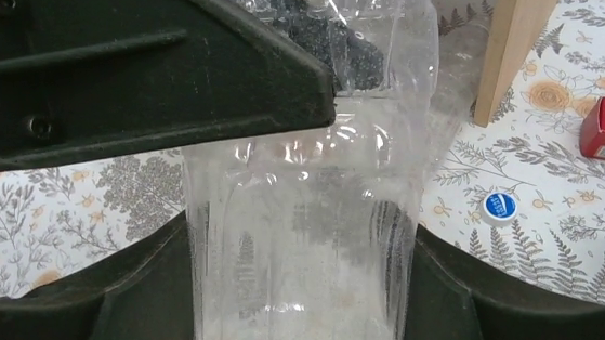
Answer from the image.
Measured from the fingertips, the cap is 29.3 centimeters away.
